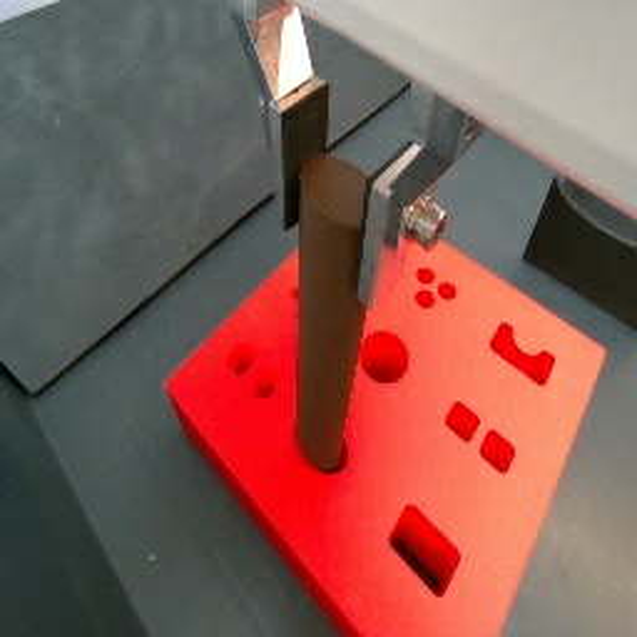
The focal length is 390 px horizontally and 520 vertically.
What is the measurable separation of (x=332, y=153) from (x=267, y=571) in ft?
1.254

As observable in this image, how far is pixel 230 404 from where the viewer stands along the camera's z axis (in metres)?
0.268

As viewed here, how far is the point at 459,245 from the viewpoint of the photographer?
1.352ft

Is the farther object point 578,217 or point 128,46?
point 128,46

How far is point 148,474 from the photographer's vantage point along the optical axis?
0.969 ft

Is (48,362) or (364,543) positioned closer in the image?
(364,543)

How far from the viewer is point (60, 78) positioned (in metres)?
0.340

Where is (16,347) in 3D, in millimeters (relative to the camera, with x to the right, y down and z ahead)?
(-242, 16, 317)

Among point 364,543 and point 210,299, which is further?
point 210,299

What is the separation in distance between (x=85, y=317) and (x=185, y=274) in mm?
96

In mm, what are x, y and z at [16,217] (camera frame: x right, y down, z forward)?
(-244, -64, 319)

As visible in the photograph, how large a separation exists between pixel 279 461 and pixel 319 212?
0.150 meters

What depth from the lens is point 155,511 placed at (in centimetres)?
28.1

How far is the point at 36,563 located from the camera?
19.6cm

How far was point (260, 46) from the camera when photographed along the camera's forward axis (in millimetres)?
120

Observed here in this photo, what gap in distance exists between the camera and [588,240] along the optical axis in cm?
34.8

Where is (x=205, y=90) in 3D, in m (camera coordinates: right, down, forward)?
(-0.112, -0.183, 0.410)

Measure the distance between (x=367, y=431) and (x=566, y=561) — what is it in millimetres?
150

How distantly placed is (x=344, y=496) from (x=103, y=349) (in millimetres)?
250

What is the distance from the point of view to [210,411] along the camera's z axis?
265 millimetres

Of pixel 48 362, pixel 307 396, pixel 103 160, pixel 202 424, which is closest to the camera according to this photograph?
pixel 307 396

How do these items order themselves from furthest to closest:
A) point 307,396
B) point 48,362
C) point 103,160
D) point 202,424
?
point 103,160 → point 48,362 → point 202,424 → point 307,396

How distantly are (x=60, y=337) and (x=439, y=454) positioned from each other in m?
0.315
